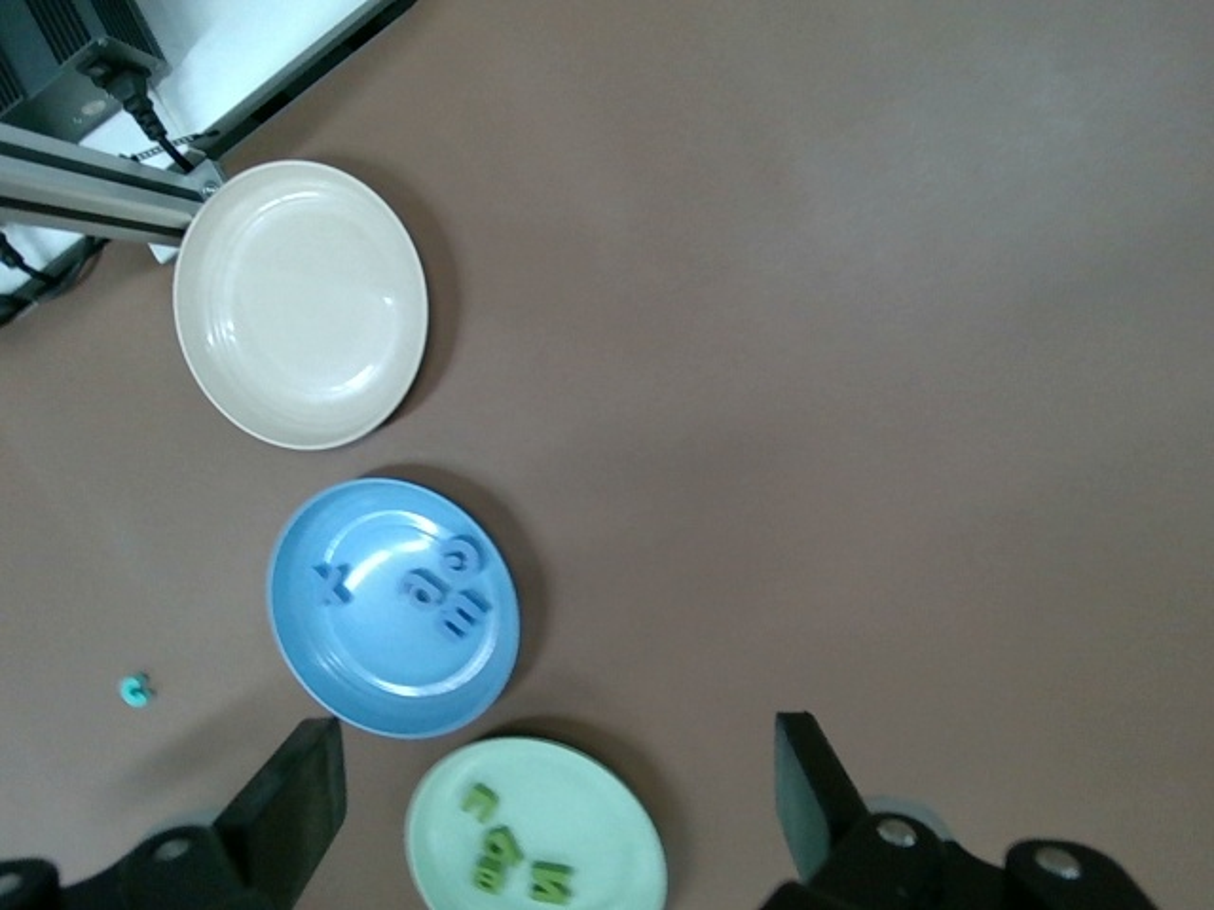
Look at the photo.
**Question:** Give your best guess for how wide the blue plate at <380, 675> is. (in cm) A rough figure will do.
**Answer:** I'd put it at 20 centimetres.

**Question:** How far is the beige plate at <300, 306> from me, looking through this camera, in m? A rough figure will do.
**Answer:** It's 0.53 metres away.

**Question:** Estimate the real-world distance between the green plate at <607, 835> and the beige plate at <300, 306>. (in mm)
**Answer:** The distance is about 450 millimetres.

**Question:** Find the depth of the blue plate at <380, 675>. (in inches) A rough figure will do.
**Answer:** The blue plate at <380, 675> sits about 22 inches away.

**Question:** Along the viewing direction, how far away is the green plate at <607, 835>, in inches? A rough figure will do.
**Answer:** 21 inches, roughly.

